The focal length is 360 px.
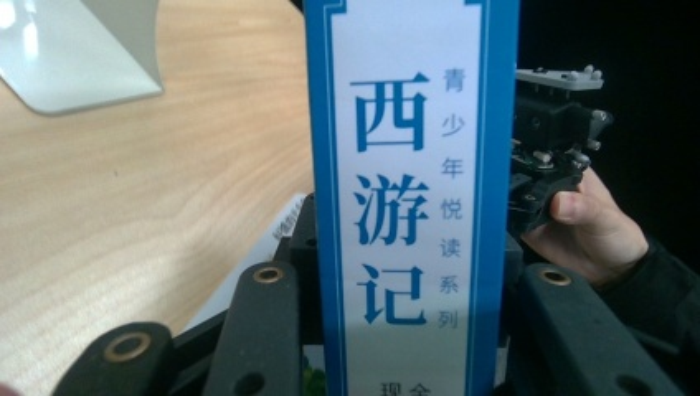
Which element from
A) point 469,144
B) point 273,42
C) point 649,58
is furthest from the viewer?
point 649,58

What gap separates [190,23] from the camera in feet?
1.136

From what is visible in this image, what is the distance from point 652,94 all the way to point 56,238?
1.087 m

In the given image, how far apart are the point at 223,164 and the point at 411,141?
0.779 feet

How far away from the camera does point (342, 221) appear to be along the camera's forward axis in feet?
0.224

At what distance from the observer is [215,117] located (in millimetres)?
295

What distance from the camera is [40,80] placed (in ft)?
0.733

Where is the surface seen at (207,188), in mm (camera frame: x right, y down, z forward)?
(-102, -6, 253)

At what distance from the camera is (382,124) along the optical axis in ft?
0.206

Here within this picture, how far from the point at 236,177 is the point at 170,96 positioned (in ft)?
0.277

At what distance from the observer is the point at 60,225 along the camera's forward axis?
0.615 feet

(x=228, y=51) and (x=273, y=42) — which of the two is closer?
(x=228, y=51)

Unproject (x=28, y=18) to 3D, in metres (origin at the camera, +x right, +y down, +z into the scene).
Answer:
(-0.220, -0.122, 0.244)

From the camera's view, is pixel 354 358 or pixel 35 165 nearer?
pixel 354 358

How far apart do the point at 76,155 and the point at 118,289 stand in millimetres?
88

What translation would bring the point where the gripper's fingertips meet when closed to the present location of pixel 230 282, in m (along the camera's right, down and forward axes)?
(-0.085, 0.046, 0.111)

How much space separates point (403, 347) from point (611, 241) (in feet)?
0.769

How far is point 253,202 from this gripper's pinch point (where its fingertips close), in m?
0.178

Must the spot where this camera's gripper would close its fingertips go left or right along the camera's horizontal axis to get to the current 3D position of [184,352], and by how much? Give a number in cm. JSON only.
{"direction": "left", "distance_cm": 4.1}

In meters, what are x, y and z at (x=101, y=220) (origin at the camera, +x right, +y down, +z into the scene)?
(-0.141, 0.013, 0.200)

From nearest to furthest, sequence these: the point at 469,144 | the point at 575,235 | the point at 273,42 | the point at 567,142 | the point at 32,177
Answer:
the point at 469,144 → the point at 32,177 → the point at 567,142 → the point at 575,235 → the point at 273,42

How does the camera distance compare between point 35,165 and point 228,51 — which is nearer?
point 35,165

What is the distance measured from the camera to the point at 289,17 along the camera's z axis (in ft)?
1.565

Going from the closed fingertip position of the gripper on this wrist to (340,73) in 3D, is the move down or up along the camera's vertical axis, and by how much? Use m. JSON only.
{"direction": "up", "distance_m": 0.029}

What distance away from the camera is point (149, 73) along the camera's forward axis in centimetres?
27.5

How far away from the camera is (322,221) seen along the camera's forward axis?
69 millimetres

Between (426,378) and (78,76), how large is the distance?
286 millimetres
